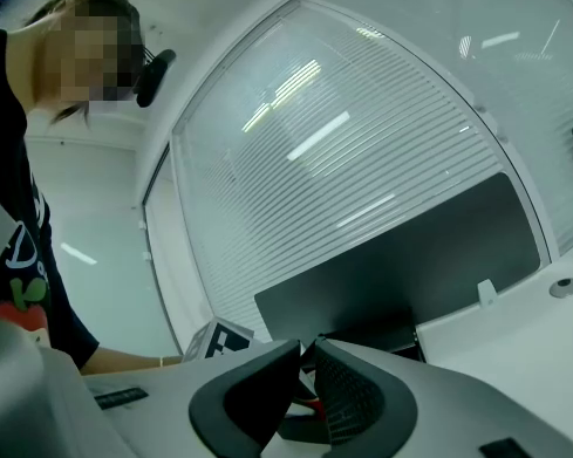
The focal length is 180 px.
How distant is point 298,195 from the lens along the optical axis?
1.792 ft

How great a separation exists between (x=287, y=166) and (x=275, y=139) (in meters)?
0.126

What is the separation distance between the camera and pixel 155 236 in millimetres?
1575

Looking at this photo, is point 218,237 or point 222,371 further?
point 218,237

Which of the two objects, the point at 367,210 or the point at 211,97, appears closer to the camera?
the point at 367,210

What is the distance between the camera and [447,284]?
27.5 centimetres

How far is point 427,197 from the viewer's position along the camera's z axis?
0.337 m

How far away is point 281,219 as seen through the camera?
57.6cm

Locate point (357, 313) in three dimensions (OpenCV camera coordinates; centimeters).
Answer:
(17.7, 21.0, 38.7)

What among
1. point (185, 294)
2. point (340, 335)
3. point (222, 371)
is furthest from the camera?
point (185, 294)

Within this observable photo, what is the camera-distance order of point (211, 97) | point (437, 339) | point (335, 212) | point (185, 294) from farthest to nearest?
point (185, 294), point (211, 97), point (335, 212), point (437, 339)

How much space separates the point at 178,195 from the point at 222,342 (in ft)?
3.537

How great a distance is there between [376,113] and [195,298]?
1.552 meters

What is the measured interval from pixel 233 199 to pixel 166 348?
4.713 feet

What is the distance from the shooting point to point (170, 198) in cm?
144.6

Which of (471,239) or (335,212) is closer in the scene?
(471,239)

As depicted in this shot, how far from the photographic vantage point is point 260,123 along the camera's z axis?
2.175 feet

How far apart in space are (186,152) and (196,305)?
1.103 m

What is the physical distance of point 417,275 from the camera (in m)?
0.314

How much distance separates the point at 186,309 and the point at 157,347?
1.361 ft

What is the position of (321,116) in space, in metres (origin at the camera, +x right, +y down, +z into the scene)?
(0.101, -0.356, 0.509)

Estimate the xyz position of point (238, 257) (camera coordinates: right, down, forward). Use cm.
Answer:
(-19.2, 10.9, 69.4)

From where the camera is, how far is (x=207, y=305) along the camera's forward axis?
2.689ft
